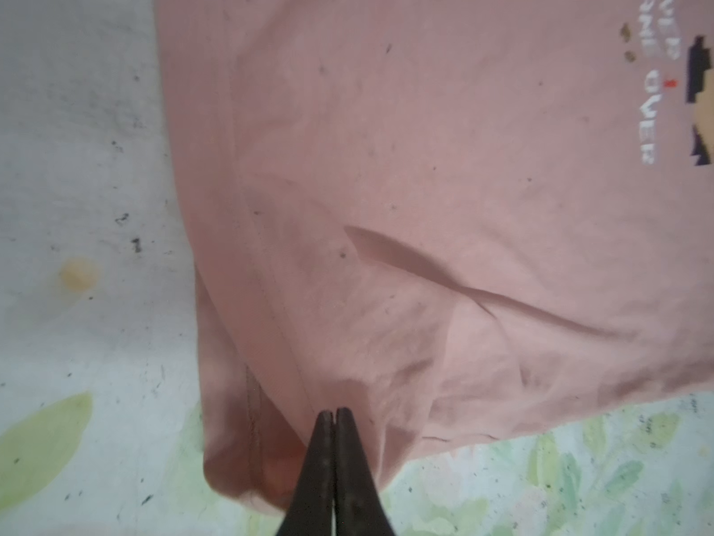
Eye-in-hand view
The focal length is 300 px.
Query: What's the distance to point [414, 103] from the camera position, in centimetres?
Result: 14.6 centimetres
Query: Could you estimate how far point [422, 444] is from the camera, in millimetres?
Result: 169 millimetres
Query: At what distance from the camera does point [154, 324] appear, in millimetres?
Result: 122 millimetres
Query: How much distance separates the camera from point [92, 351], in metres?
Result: 0.115 metres
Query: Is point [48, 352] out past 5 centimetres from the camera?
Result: yes
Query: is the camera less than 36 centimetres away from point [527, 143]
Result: yes
